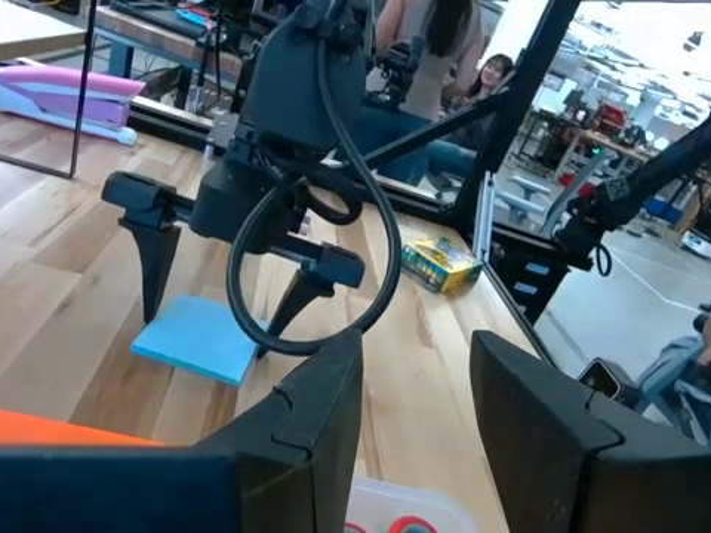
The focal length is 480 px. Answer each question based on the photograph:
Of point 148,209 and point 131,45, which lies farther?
point 131,45

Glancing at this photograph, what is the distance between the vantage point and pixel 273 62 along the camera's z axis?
27.1 cm

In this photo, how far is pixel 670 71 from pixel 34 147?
185.13 inches

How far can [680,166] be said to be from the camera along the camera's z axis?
714mm

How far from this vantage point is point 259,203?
0.302 m

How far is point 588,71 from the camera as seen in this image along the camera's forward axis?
12.927 feet

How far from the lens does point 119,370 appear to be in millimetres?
317

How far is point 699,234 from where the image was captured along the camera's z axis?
4316mm

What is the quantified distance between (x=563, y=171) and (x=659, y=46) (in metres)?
1.231

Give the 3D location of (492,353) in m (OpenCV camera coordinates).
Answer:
(0.026, 0.017, 0.090)

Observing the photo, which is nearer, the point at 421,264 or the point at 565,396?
the point at 565,396

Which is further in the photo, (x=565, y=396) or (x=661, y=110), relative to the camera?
(x=661, y=110)

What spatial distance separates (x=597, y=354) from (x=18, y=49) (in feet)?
9.453

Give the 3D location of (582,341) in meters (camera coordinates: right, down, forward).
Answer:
(1.335, 0.439, 2.733)

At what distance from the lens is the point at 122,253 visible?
1.418 feet

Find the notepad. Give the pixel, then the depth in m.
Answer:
(193, 341), 0.358 m

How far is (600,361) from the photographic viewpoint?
0.443 meters

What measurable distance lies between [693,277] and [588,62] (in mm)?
2430
